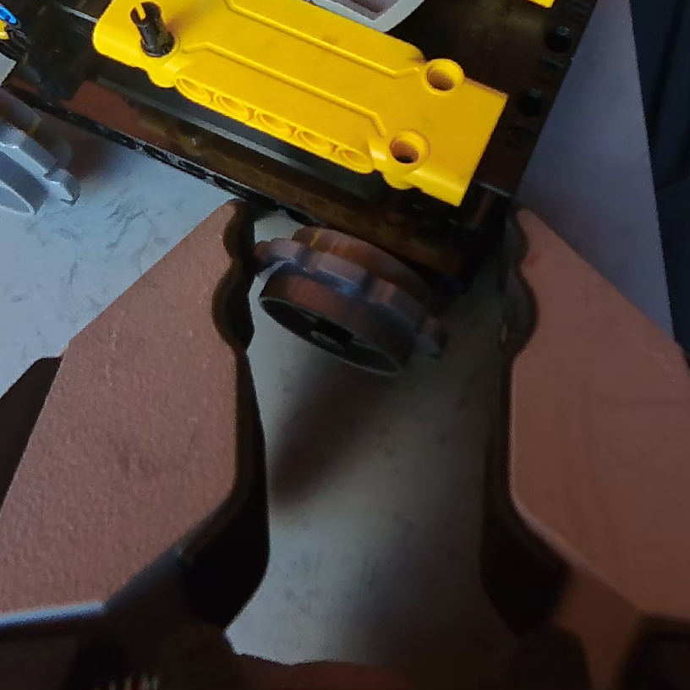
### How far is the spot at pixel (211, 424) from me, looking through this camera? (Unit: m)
About 0.084 meters

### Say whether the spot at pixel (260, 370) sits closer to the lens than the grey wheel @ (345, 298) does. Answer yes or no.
No

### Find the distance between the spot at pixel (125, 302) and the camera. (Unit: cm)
About 10.4 centimeters

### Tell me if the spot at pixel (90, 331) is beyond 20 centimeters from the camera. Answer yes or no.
No

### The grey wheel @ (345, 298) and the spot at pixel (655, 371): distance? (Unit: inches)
About 1.9 inches

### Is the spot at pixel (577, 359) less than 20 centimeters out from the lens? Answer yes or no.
Yes

